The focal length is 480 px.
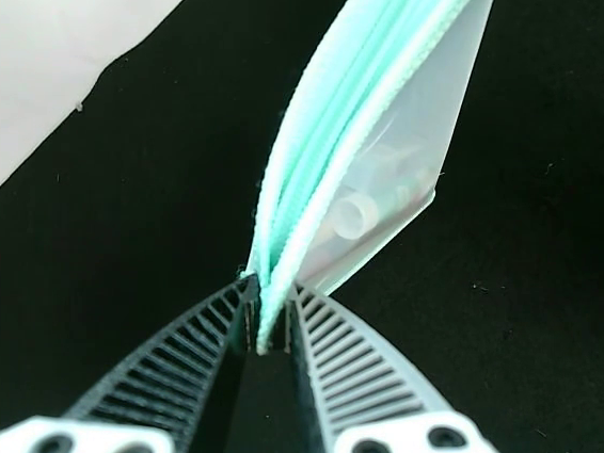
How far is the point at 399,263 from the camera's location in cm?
27.4

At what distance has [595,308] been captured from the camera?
250mm

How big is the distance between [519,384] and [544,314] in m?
0.04

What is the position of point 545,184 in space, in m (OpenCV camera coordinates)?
(0.126, -0.022, 0.253)

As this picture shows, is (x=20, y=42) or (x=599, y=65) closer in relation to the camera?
(x=599, y=65)

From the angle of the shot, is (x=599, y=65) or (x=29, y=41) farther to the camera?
(x=29, y=41)

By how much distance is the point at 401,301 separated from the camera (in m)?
0.27

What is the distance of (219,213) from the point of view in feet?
1.00

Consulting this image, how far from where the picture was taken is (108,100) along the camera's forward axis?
0.32m

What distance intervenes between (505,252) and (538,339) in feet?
0.16

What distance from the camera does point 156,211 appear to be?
317 millimetres

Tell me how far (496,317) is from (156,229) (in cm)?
21.2

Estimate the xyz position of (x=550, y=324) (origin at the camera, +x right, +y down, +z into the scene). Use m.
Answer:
(0.129, 0.051, 0.256)

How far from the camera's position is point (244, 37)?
0.29m

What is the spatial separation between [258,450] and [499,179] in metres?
0.21

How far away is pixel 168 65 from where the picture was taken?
1.010ft

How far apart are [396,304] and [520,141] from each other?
0.11 m

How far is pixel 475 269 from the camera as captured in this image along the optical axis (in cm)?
26.4

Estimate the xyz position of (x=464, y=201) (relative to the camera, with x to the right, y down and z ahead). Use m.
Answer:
(0.088, -0.013, 0.262)

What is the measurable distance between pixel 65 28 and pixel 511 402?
359 millimetres
